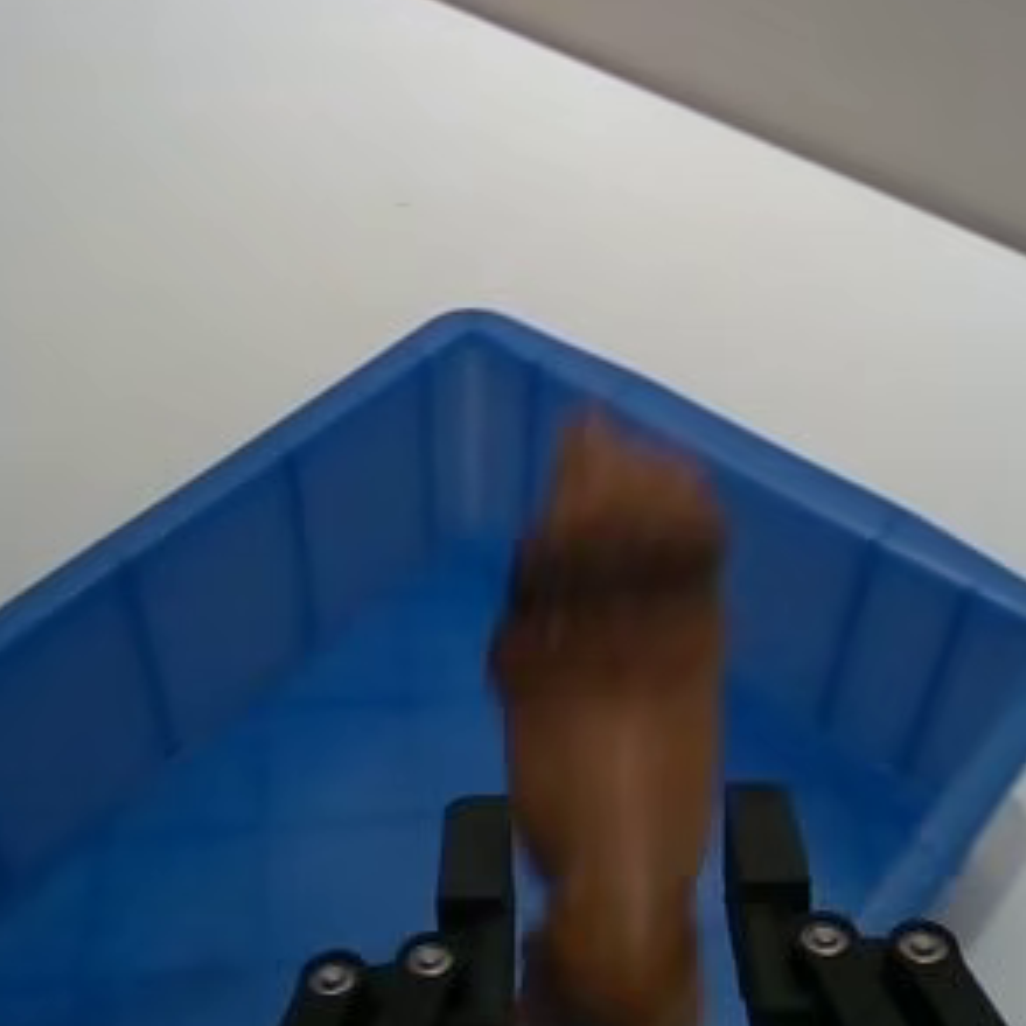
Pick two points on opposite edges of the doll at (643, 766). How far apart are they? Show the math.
True span ≈ 2.5 cm
Edge pixels: (509, 766), (719, 766)
Span in pixels = 719 − 509 = 210 px
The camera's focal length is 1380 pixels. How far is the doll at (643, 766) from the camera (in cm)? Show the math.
Depth = focal length × true span ÷ span in pixels = 1380 × 2.5 ÷ 210 = 16.4 cm
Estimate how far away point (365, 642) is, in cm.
36.4
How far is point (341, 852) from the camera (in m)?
0.319
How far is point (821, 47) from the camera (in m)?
0.549
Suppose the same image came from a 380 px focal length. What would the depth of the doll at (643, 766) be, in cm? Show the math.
Depth = focal length × true span ÷ span in pixels = 380 × 2.5 ÷ 210 = 4.5 cm
